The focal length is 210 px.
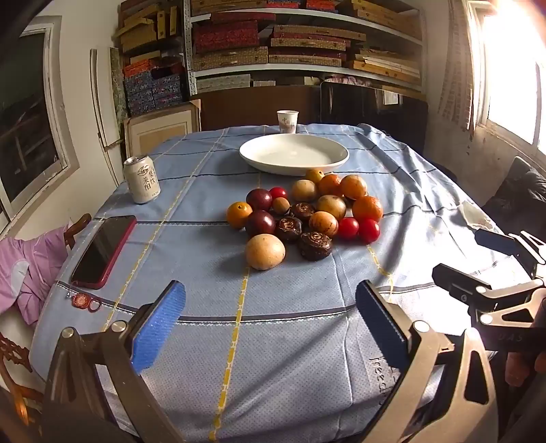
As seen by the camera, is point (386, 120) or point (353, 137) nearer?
point (353, 137)

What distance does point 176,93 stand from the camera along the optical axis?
126.9cm

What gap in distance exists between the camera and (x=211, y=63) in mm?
1107

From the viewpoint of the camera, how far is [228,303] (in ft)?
0.651

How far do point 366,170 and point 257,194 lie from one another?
29.9 cm

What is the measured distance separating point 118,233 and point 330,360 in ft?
1.161

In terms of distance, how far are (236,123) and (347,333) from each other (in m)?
1.511

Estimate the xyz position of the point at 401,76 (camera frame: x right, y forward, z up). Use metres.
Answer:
(1.043, 1.099, 1.181)

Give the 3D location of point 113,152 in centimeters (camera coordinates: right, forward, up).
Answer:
(-121.9, 123.1, 56.4)

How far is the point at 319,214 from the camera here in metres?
0.270

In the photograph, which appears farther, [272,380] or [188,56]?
[188,56]

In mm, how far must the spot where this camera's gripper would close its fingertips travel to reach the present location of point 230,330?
82

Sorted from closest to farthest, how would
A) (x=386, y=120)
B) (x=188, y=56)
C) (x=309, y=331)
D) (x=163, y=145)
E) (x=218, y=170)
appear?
(x=309, y=331), (x=218, y=170), (x=163, y=145), (x=188, y=56), (x=386, y=120)

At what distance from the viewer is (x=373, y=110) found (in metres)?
1.248

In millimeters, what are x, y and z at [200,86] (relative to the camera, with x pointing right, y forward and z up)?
(-511, 1243, 1026)

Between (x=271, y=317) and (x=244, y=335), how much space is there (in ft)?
0.101

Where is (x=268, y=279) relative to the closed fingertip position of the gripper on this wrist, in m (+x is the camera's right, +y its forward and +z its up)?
(-0.002, 0.094, -0.025)

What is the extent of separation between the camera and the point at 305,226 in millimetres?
289

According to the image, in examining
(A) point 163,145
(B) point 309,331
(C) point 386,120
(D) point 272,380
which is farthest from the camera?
(C) point 386,120

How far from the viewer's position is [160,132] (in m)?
1.297

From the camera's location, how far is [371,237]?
0.259 metres

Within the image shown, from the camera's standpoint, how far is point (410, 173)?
0.449 meters

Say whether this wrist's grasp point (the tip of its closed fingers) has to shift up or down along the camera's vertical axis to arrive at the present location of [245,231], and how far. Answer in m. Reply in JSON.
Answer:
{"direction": "up", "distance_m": 0.026}

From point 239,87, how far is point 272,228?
4.724 ft

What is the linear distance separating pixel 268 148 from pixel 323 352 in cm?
50.8

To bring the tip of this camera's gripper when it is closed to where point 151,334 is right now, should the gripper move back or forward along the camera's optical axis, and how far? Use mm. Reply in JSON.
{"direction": "back", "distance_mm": 62}
